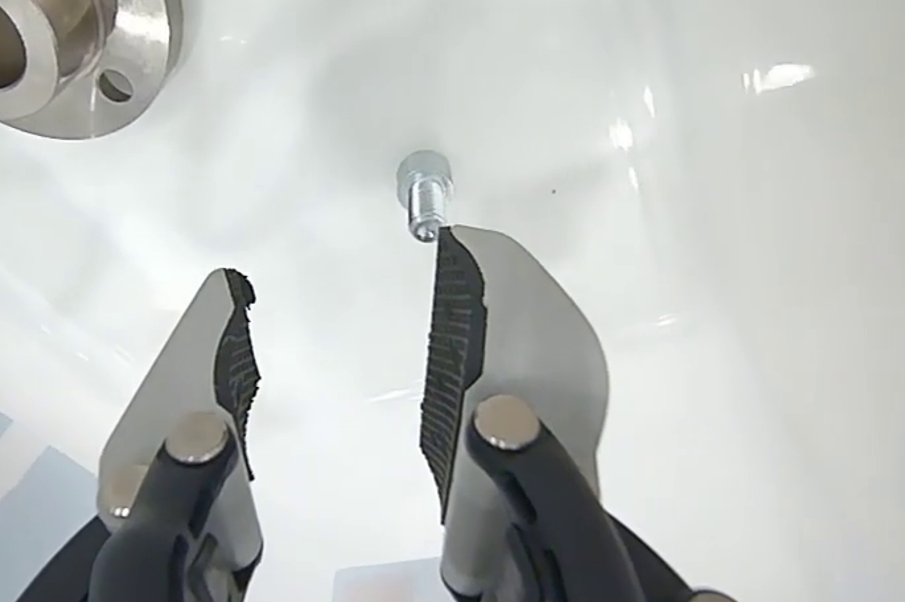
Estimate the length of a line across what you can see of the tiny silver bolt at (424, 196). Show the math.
Physical size: about 2.0 cm
Endpoints: (424, 151), (424, 242)
Apparent size = 242 - 151 = 91 px
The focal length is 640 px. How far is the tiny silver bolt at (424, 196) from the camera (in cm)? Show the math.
Depth = focal length * physical size / apparent size = 640 * 2.0 / 91 = 14.1 cm
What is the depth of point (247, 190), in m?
0.152
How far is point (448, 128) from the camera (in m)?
0.137
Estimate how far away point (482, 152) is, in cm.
14.0
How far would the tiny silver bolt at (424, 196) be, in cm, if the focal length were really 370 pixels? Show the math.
Depth = focal length * physical size / apparent size = 370 * 2.0 / 91 = 8.1 cm
